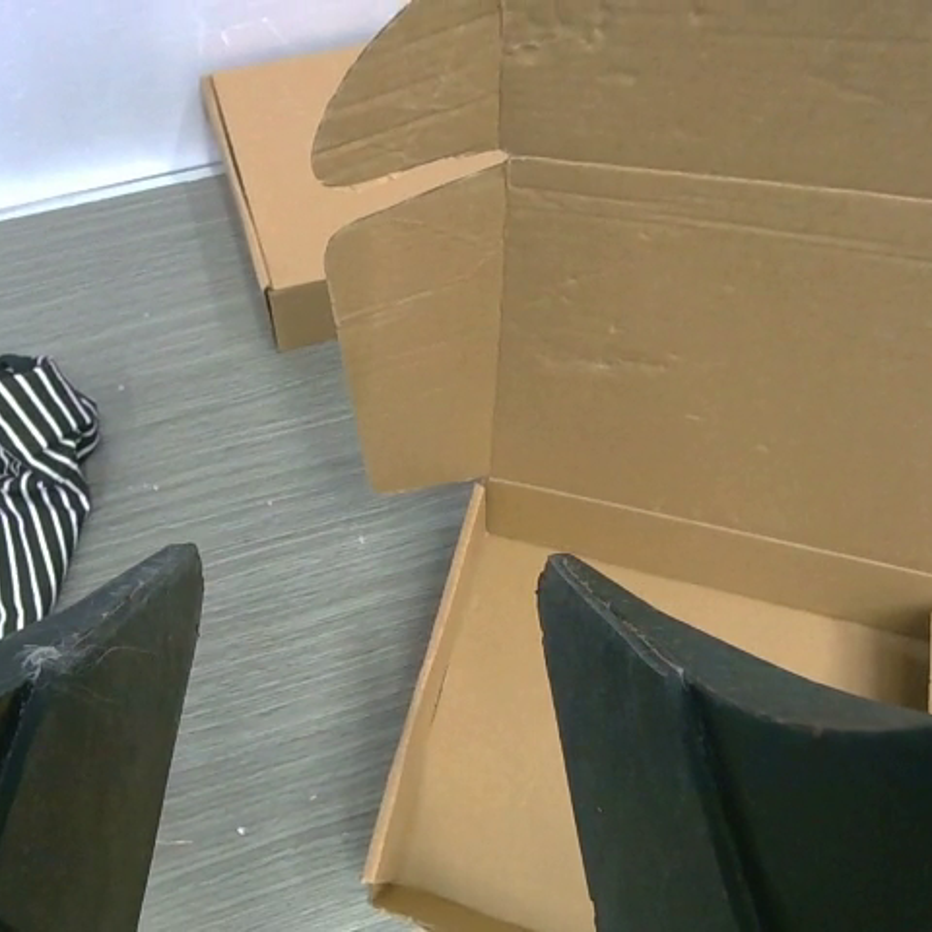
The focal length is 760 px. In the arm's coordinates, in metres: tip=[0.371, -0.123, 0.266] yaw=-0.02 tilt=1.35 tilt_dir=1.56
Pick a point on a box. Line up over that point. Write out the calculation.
Box: at (694, 331)
Where the gripper would land: (365, 732)
Error right in the picture ≈ 0.106 m
Error up in the picture ≈ 0.099 m
Picture right, in the arm's axes = (cos(yaw), sin(yaw)) = (cos(-0.02), sin(-0.02)) = (1.000, -0.020)
Picture up, in the arm's axes = (-sin(yaw), cos(yaw)) = (0.020, 1.000)
Move = error right · picture right + error up · picture up = 0.106 · (1.000, -0.020) + 0.099 · (0.020, 1.000) = (0.108, 0.097) m
Target = tip + move = (0.371, -0.123) + (0.108, 0.097) = (0.479, -0.026) m
Distance to move = √(0.108² + 0.097²) = 0.145 m
Lined up before moving (within 0.02 m)? 0.145 ≥ 0.02, so no
